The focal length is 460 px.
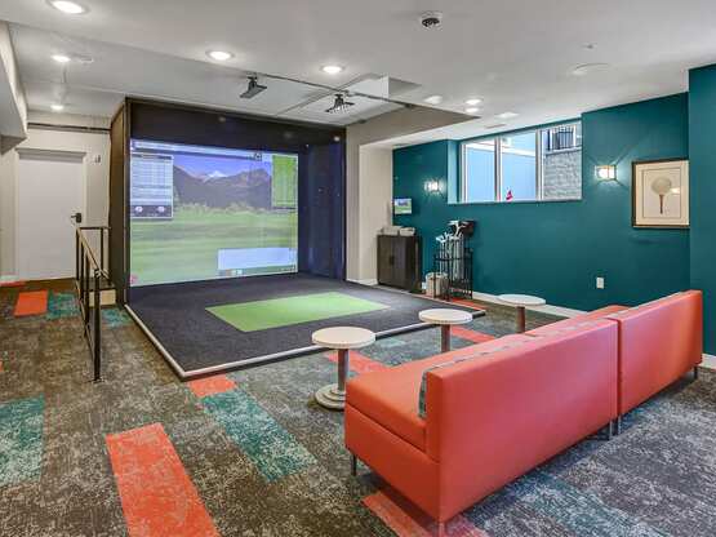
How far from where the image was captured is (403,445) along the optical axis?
1.99 meters

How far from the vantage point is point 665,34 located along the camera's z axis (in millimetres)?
3259

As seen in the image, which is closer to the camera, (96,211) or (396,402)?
(396,402)

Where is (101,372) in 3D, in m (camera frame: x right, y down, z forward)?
(-2.08, 0.84, 3.74)

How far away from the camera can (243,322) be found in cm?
533

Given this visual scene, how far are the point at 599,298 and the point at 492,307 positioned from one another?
1346mm

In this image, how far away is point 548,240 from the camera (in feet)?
20.1

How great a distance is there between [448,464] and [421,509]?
357 mm

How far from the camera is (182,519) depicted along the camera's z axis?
6.53ft

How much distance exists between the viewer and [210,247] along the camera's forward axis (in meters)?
8.26

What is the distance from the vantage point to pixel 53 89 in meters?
6.19

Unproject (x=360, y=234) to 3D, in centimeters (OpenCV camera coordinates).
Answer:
(5, -61, 824)

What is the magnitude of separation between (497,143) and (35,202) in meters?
7.61

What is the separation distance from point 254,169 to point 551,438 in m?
7.55

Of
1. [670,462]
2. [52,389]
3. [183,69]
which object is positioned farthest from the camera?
[183,69]

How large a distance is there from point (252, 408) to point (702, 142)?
4.29m

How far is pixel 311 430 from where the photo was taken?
281 cm

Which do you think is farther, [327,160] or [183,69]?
[327,160]

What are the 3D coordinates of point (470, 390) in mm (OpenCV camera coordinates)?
(451, 491, 1863)

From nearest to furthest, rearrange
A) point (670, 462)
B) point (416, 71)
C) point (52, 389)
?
point (670, 462) → point (52, 389) → point (416, 71)

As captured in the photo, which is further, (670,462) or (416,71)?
(416,71)

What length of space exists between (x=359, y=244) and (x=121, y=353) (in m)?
4.71

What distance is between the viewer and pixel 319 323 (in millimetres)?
5241
